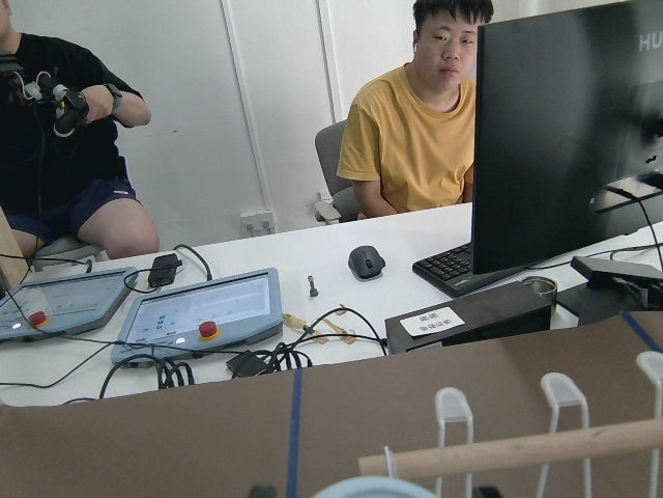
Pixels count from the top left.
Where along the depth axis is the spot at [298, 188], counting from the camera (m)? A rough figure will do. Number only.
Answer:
2.54
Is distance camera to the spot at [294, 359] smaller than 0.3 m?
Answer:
No.
